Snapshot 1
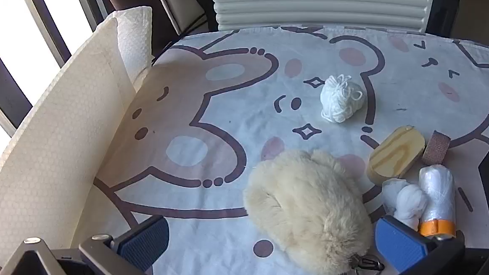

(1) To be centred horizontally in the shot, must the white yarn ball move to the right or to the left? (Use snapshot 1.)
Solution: left
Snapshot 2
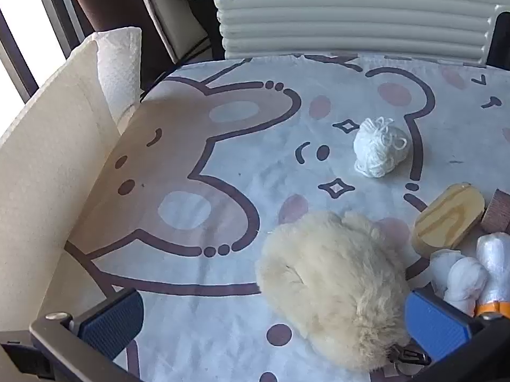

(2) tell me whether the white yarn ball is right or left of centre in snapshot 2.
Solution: right
